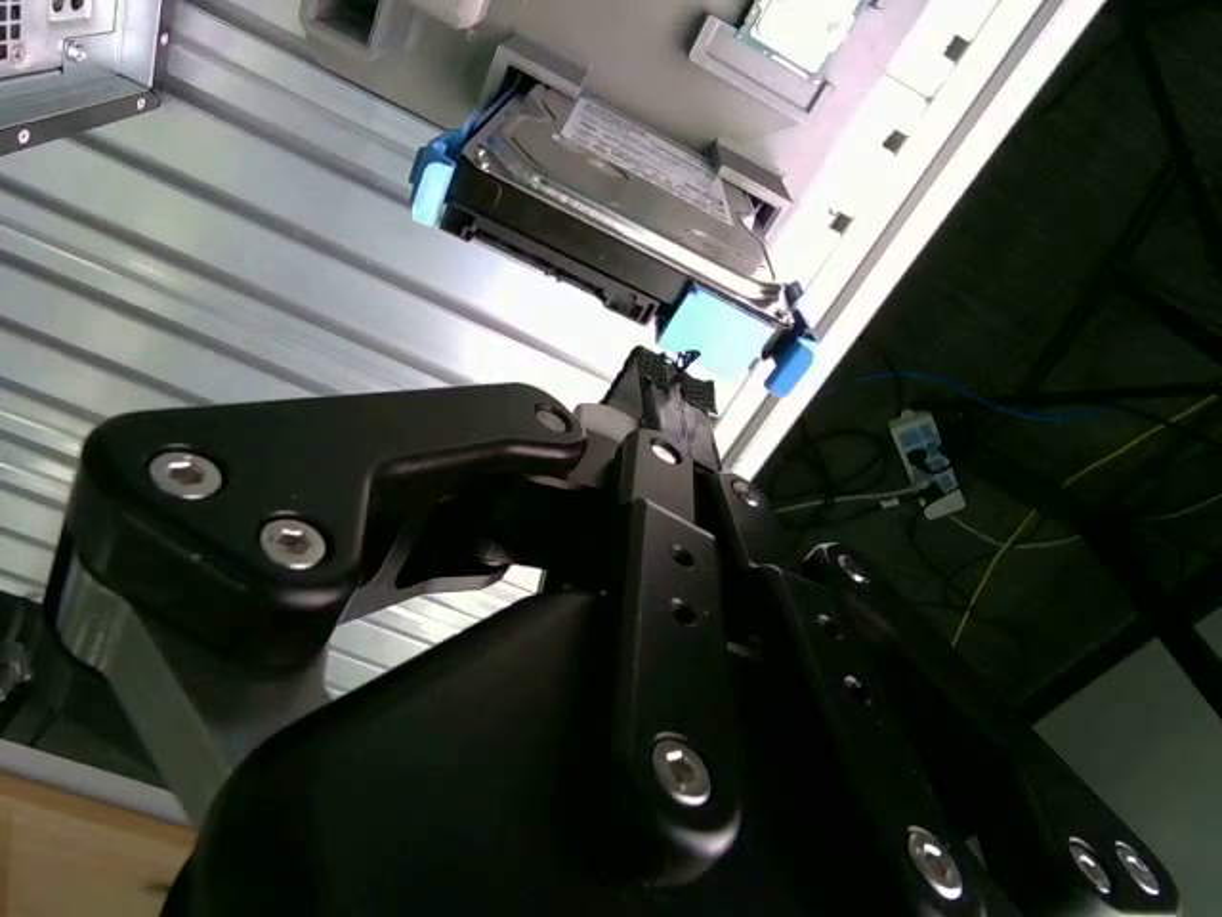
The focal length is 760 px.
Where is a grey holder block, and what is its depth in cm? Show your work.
Position in the image: (791, 94)
Edges: (699, 36), (815, 104)
Size in the image = √((815 − 699)² + (104 − 36)²) = 134 px
True size ≈ 5.3 cm
Depth = focal length × true size ÷ size in the image = 760 × 5.3 ÷ 134 = 30.1 cm
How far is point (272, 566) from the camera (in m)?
0.068
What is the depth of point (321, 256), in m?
0.364
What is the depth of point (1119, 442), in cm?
128.7
